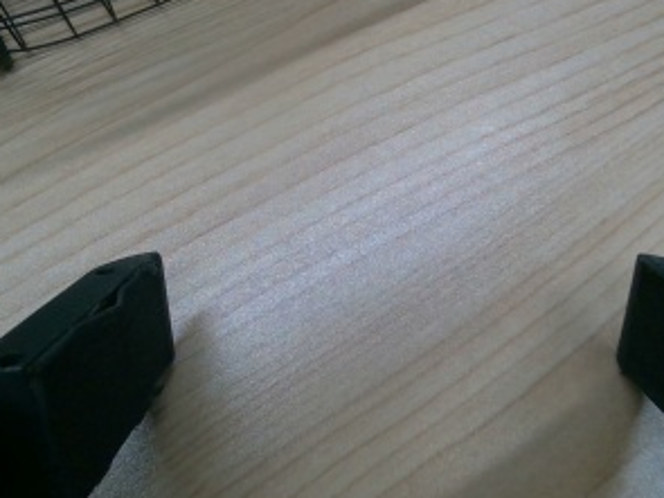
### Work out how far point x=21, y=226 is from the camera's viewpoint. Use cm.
11.4

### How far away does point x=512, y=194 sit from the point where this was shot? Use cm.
11.4

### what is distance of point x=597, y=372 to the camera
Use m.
0.095

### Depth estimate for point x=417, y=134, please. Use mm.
123

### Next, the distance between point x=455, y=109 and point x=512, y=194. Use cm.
2.9

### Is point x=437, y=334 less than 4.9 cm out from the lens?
No

